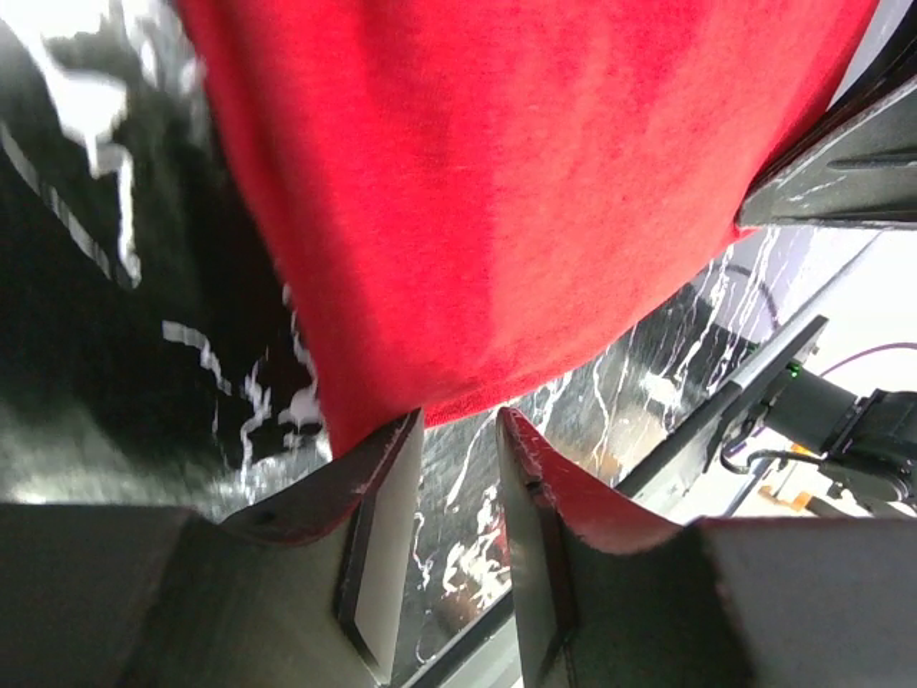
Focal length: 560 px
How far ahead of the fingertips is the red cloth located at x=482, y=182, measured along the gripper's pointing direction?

2.3 centimeters.

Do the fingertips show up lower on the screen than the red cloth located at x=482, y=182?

Yes.

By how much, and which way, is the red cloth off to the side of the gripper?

Right 0.6 centimeters.

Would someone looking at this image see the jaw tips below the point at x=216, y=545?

No.

